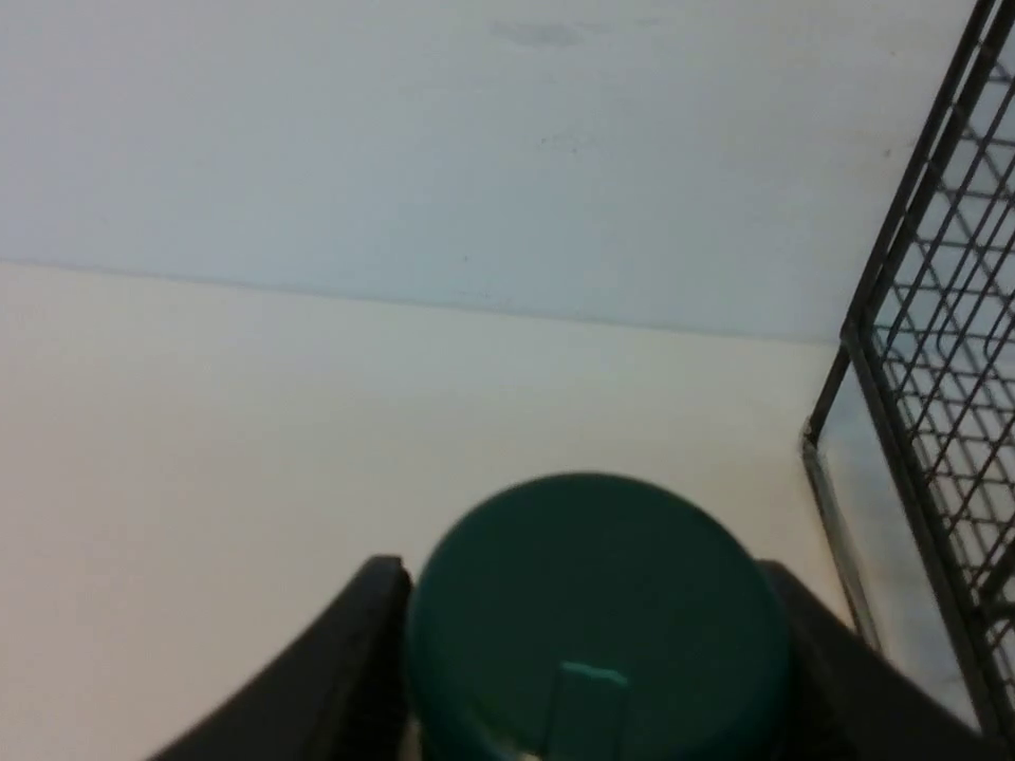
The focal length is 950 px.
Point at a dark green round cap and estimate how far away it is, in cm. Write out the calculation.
Pixel: (598, 632)
Edge pixels: (409, 617), (785, 617)
Span in the image = 785 - 409 = 376 px
Real span ≈ 3.6 cm
Depth = focal length · real span / span in the image = 950 · 3.6 / 376 = 9.1 cm
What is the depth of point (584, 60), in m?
0.253
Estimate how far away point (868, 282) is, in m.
0.249
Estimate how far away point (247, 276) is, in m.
0.296
